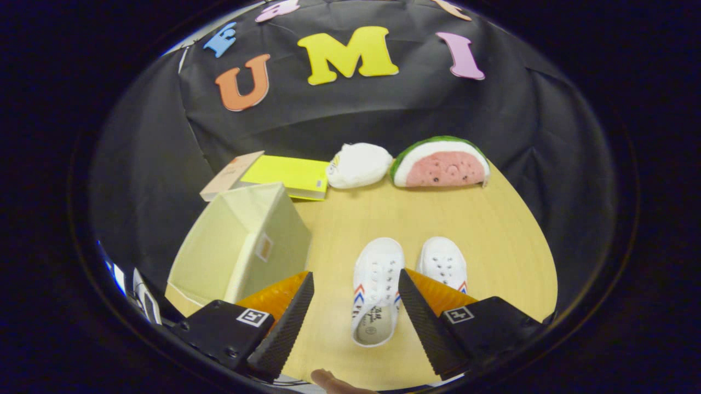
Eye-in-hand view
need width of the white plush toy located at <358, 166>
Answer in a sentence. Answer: The white plush toy located at <358, 166> has a width of 18.3 centimetres.
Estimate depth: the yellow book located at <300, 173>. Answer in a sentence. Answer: Relative to the camera, the yellow book located at <300, 173> sits at a depth of 52.3 centimetres.
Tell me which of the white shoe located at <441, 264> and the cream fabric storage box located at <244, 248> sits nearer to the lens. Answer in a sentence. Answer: Depth-wise, of the white shoe located at <441, 264> and the cream fabric storage box located at <244, 248>, the nearer is the white shoe.
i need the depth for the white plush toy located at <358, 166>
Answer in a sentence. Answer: The camera sees the white plush toy located at <358, 166> at a depth of 46.3 centimetres.
